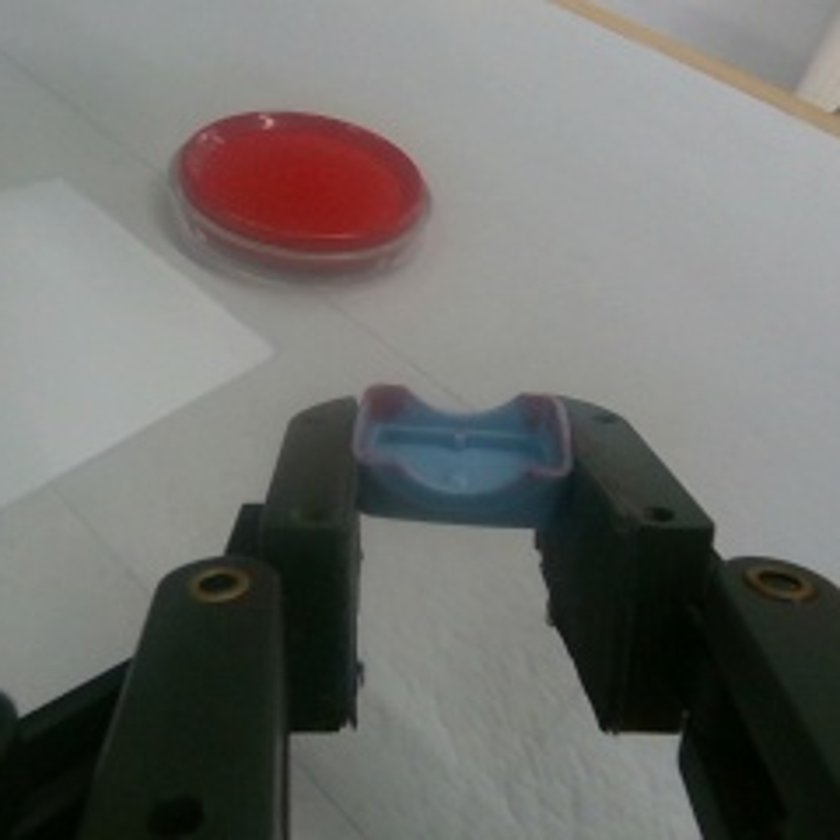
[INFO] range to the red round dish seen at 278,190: 0.227 metres
